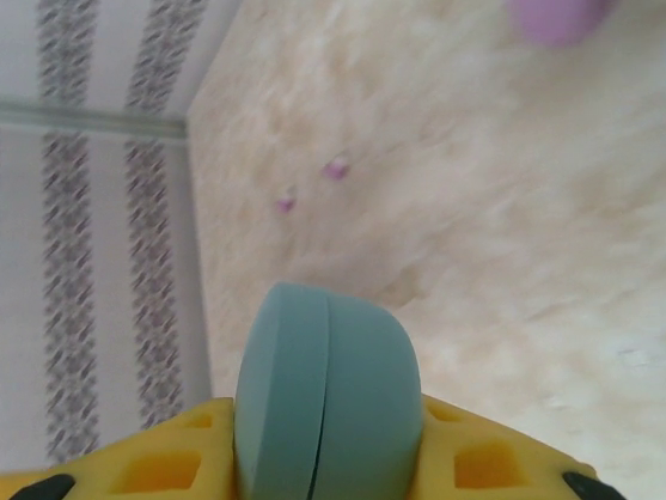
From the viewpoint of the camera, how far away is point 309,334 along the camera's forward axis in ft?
0.246

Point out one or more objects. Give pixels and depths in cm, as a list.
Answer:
- light blue case [328,407]: 7.1 cm

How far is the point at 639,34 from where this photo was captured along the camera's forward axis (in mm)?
212

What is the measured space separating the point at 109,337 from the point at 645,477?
75.2 centimetres

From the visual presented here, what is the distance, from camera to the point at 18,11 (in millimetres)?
590

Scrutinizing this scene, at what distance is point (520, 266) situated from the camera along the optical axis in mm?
268

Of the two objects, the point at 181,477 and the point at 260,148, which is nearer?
the point at 181,477

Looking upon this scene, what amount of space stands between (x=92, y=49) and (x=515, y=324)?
0.703 metres

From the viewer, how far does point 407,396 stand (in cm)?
7.7

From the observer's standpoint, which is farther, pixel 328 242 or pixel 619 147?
pixel 328 242

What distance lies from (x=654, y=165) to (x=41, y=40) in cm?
75.3

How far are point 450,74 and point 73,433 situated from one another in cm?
73.6

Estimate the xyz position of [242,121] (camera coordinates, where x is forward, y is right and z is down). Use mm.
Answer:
(625, -122, -172)

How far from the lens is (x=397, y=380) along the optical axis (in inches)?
3.01

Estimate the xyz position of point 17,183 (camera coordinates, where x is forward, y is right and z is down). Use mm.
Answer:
(752, -523, -110)

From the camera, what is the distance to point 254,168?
0.592 m

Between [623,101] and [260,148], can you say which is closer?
[623,101]

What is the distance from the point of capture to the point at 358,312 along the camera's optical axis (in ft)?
0.275
